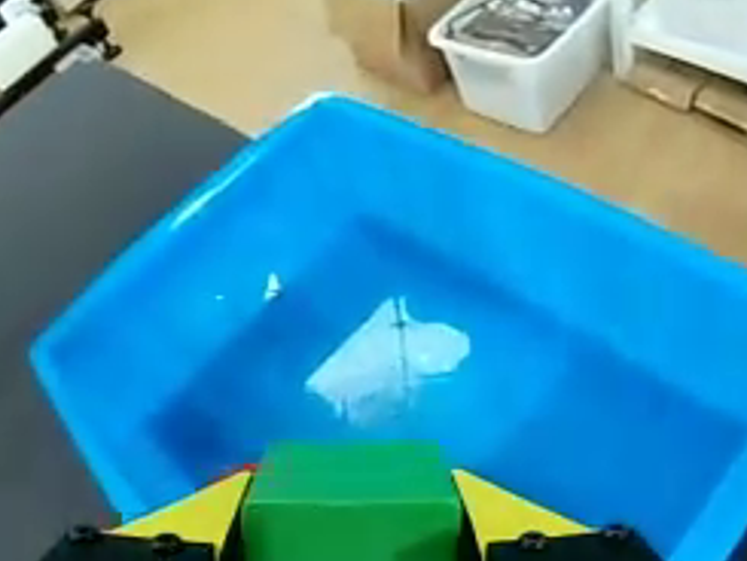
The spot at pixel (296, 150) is 54 mm above the work surface.
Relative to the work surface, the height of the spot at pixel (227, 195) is 58 mm.
